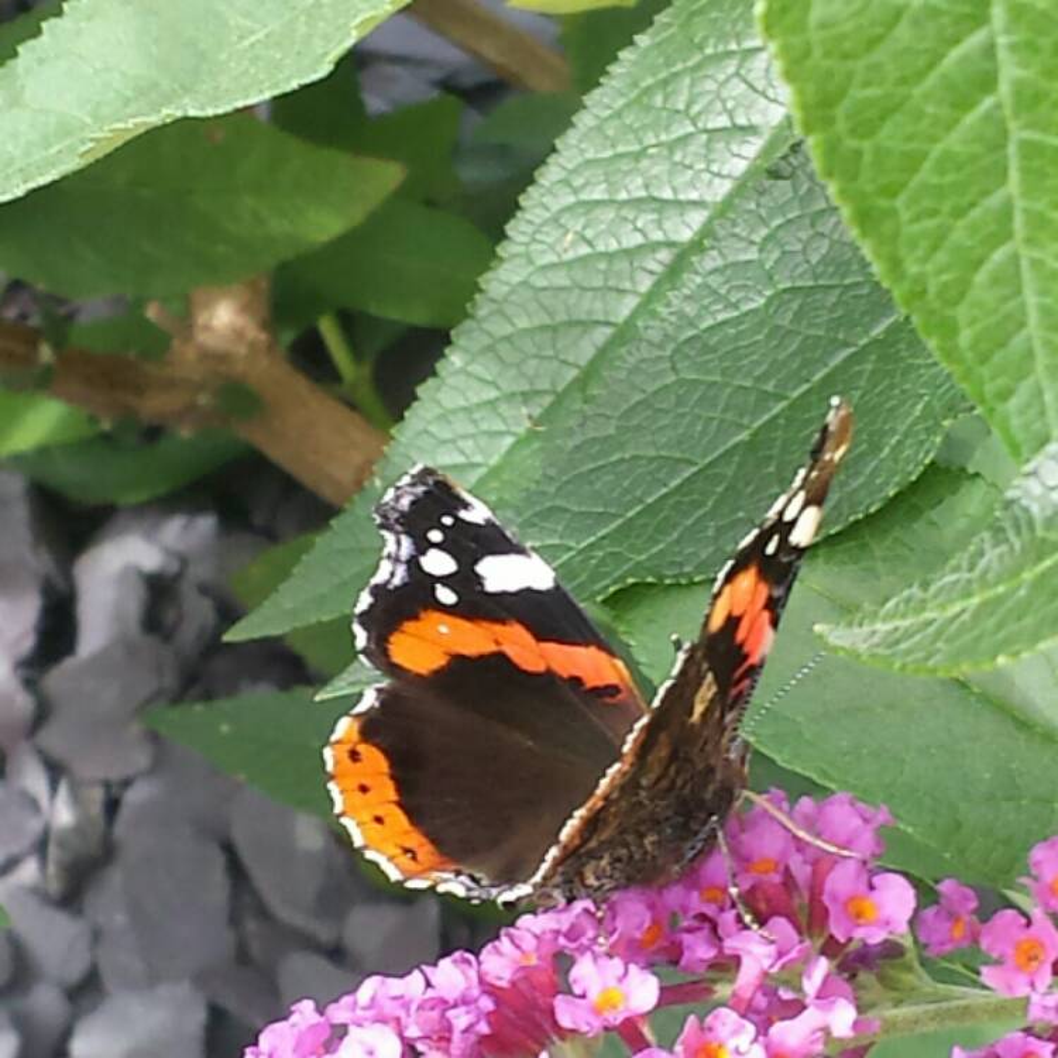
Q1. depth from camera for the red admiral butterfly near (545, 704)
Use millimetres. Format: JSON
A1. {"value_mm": 193}

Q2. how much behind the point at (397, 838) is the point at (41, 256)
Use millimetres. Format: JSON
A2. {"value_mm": 51}

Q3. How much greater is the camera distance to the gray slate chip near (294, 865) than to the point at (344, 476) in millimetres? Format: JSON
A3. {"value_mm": 53}

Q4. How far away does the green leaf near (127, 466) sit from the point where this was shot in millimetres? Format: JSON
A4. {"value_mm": 335}

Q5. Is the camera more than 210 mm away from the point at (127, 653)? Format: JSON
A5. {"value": true}

